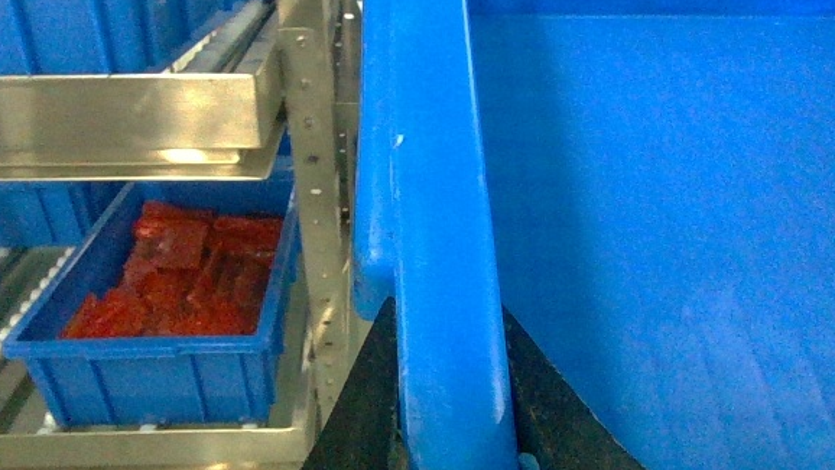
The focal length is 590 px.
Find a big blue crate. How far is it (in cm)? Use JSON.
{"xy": [130, 379], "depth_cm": 79.5}
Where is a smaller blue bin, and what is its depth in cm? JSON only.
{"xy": [15, 216], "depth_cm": 119.1}
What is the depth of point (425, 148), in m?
0.09
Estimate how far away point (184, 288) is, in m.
1.01
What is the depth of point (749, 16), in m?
0.33
